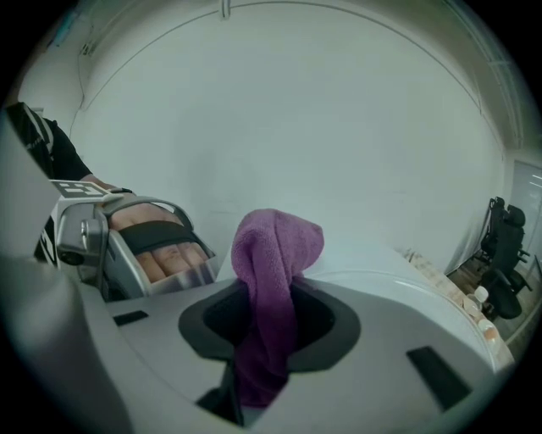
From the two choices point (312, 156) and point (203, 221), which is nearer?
point (312, 156)

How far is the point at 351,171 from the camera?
18.11 inches

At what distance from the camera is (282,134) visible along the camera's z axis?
0.43 m

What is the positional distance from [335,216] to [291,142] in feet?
1.17

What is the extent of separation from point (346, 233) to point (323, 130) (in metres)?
0.46

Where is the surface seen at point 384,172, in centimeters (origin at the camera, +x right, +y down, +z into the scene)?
(51.7, -19.1, 44.5)

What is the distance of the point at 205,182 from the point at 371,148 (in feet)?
2.39

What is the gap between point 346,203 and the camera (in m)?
0.50

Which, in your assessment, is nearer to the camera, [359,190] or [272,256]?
[272,256]

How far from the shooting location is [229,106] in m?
0.40

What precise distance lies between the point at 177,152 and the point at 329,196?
698 millimetres

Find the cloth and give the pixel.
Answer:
(274, 245)

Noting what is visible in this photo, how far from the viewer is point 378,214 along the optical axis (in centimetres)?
50.7

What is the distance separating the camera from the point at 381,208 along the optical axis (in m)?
0.50

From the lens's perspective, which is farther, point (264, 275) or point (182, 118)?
point (182, 118)

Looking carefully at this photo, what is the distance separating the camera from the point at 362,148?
1.395 feet

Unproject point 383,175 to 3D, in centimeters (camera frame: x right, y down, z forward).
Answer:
(50.8, -17.9, 45.0)

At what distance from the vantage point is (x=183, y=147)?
0.47 m
